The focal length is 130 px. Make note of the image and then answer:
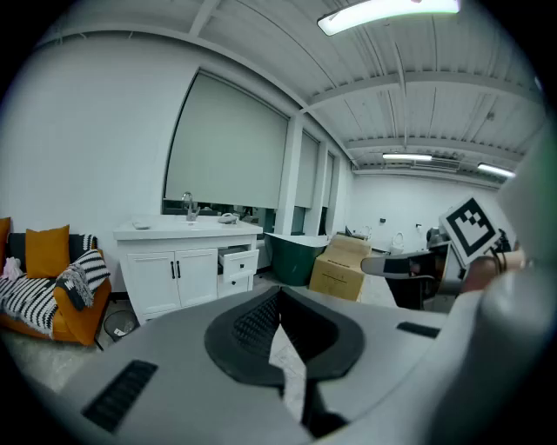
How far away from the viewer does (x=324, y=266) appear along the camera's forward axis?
4.602 feet

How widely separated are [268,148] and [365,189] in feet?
12.382

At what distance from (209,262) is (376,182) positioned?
16.467 feet

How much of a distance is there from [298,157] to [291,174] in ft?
1.227

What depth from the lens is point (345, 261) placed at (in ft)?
4.663

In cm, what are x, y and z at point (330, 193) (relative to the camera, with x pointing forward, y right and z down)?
(337.8, 140.5, -79.7)

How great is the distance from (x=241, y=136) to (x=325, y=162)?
6.461 feet

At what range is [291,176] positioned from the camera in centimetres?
205.3

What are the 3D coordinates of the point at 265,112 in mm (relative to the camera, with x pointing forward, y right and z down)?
(1671, -206, -1703)

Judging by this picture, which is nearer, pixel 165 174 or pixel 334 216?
pixel 165 174

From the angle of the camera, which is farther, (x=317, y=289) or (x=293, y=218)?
(x=293, y=218)

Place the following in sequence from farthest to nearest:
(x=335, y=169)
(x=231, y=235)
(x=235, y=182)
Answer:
(x=335, y=169), (x=235, y=182), (x=231, y=235)

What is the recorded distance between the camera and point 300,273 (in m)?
1.517

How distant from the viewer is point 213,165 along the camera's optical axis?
136.6 centimetres

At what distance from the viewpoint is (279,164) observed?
2.044 m

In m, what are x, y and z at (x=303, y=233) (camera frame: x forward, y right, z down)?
(2.984, 0.574, 0.247)

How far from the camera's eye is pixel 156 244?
613mm

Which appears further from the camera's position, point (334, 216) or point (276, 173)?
point (334, 216)

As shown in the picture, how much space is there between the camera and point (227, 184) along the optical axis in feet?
5.015

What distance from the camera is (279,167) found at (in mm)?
2052

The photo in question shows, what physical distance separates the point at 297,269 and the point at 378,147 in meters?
3.365

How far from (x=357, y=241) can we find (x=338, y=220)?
76.34 inches

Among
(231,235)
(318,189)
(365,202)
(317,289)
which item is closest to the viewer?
(231,235)
